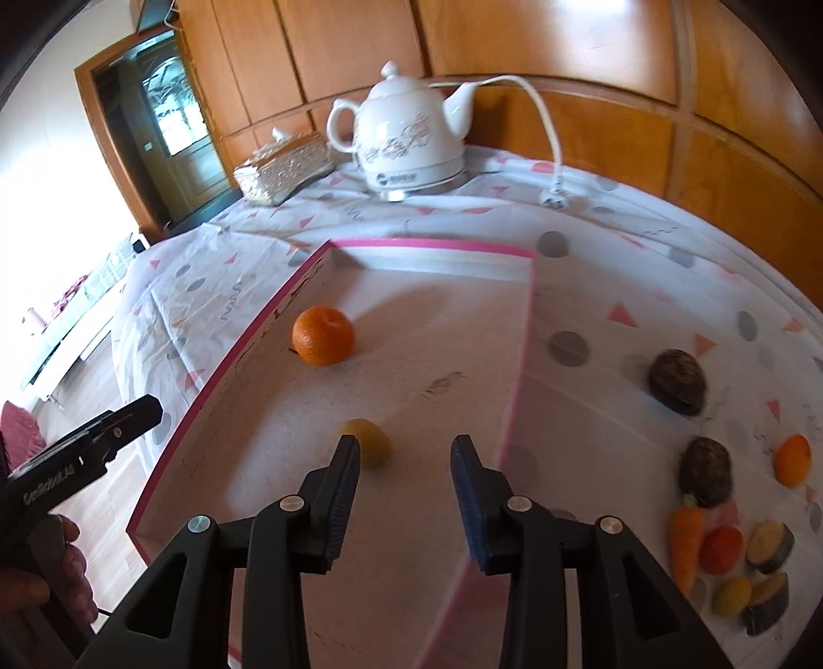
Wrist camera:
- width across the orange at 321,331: 4.0 centimetres
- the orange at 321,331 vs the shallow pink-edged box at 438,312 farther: the shallow pink-edged box
